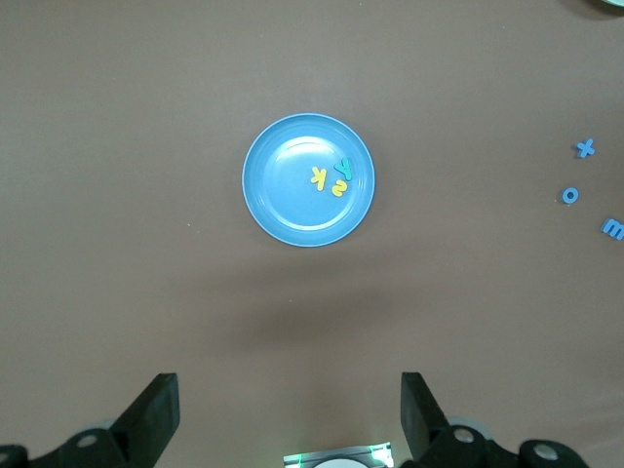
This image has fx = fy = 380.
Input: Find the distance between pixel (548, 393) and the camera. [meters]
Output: 0.660 meters
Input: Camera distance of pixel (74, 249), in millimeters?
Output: 592 millimeters
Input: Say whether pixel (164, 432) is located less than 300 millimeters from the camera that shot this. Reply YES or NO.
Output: YES
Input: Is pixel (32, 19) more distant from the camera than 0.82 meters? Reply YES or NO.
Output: NO
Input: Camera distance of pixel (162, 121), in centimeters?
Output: 56.2 centimeters
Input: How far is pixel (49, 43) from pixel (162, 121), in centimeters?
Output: 18.7 centimeters
